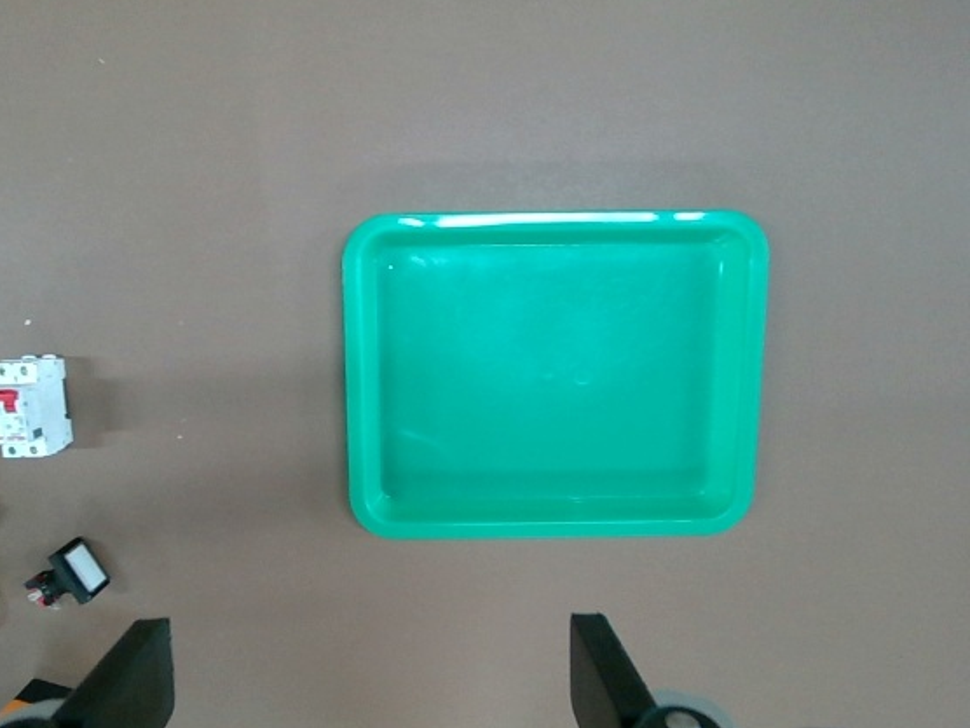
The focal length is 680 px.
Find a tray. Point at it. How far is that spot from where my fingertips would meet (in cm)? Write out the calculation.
Where the fingertips would meet: pixel (371, 627), depth ≈ 16.4 cm
Tray: pixel (553, 369), depth ≈ 56.4 cm
Ahead = object depth - fingertip depth = 56.4 - 16.4 = 40.0 cm
Right of the fingertips ≈ 12.6 cm
Down from the fingertips ≈ -7.0 cm
Straight-line distance = sqrt(ahead^2 + right^2 + down^2) = sqrt(40.0^2 + 12.6^2 + (-7.0)^2) = 42.5 cm
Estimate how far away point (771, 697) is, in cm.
61.1
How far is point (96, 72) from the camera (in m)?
0.530
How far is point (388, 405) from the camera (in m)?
0.571
